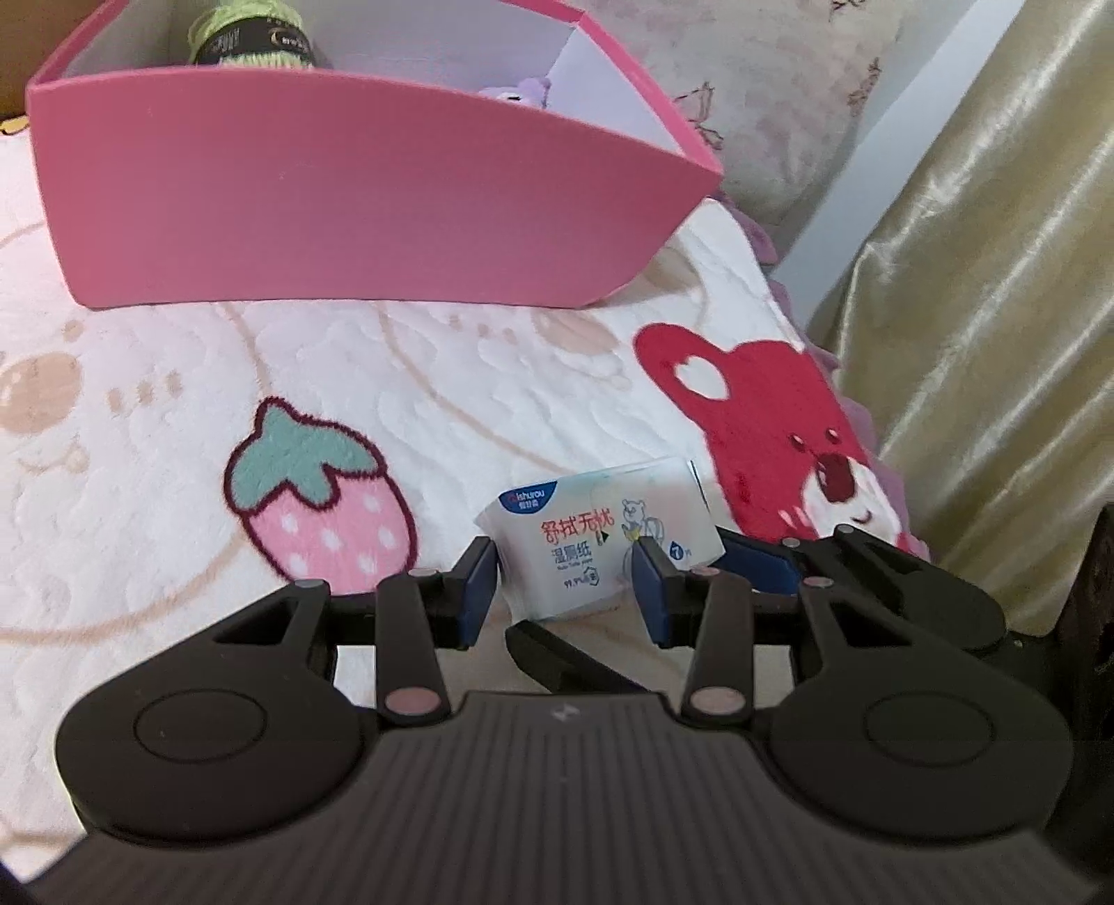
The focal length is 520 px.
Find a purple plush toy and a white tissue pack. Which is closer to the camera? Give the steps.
Purple plush toy: at (531, 92), depth ~ 32.2 cm
White tissue pack: at (562, 535), depth ~ 15.2 cm
Depths: 15.2 < 32.2
Closer to the camera: white tissue pack
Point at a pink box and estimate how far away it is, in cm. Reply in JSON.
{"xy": [369, 174], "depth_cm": 16.0}
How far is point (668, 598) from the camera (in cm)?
10.6
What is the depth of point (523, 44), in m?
0.297
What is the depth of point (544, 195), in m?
0.197
